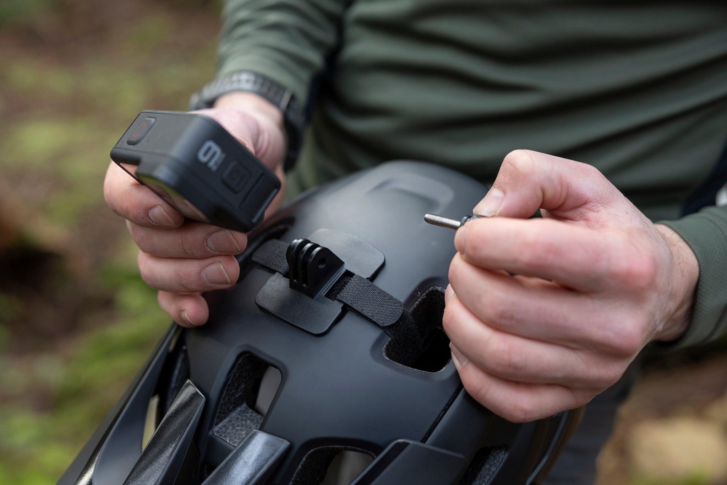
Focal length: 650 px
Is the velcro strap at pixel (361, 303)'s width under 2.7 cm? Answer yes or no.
yes
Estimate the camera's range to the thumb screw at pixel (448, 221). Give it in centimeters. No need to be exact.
26 cm
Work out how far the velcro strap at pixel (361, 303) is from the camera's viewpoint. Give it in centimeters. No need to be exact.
29 cm
